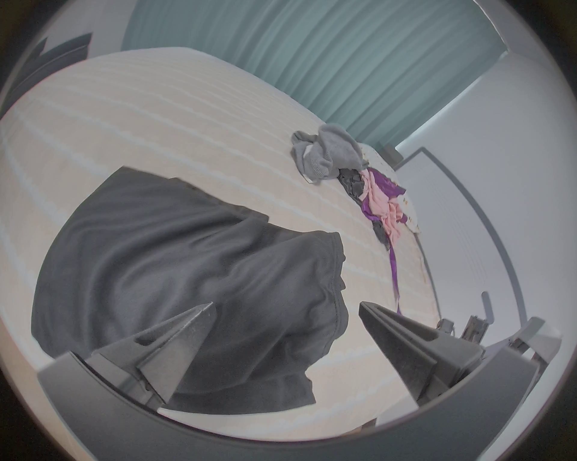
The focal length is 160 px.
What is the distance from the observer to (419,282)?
0.531m

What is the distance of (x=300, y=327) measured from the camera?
0.148 metres

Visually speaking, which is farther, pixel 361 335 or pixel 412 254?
pixel 412 254

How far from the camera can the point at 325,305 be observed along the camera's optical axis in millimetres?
171

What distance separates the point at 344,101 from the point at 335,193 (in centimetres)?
130.4

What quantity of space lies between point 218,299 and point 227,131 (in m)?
0.312

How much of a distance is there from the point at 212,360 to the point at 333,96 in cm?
167.6

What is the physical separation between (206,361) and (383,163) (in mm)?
1190

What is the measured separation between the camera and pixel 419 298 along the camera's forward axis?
45.6cm

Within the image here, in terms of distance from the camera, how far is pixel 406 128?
1142 millimetres

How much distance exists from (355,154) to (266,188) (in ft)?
1.005

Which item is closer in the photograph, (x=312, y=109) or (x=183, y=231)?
(x=183, y=231)

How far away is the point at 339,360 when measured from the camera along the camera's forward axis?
0.583ft

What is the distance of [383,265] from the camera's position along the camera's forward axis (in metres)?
0.382

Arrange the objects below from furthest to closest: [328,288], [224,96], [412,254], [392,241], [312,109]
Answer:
[312,109]
[412,254]
[392,241]
[224,96]
[328,288]

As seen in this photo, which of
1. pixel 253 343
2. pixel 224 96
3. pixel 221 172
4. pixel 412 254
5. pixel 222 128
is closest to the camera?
pixel 253 343

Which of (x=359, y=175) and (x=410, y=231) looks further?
(x=410, y=231)

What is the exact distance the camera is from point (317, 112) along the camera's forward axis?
47.85 inches

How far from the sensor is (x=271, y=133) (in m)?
0.379

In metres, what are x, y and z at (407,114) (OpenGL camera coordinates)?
(1.135, 1.106, -1.029)

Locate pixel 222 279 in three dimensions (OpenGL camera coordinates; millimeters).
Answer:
(-58, -43, -130)

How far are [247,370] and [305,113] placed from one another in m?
1.072

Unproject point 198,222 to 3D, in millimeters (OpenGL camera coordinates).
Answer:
(-90, 8, -144)
